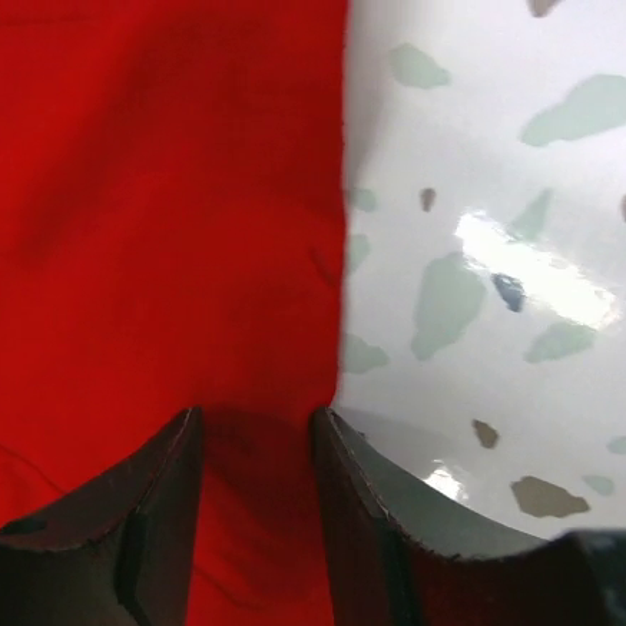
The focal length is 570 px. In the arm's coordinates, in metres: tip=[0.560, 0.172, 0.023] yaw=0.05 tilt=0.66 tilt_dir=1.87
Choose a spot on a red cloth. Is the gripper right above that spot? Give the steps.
Red cloth: pixel (68, 206)
Where the gripper would land: (259, 415)
Offset right in the picture ≈ -0.051 m
Offset up in the picture ≈ 0.055 m
Picture right, in the arm's axes = (cos(yaw), sin(yaw)) = (cos(0.05), sin(0.05)) = (0.999, 0.050)
Picture up, in the arm's axes = (-sin(yaw), cos(yaw)) = (-0.050, 0.999)
Move = offset right × picture right + offset up × picture up = -0.051 × (0.999, 0.050) + 0.055 × (-0.050, 0.999) = (-0.054, 0.052) m
Goal = tip + move = (0.560, 0.172) + (-0.054, 0.052) = (0.506, 0.224) m
Distance to move = √((-0.054)² + 0.052²) = 0.075 m
Lined up (within 0.02 m)? 0.075 ≥ 0.02, so no
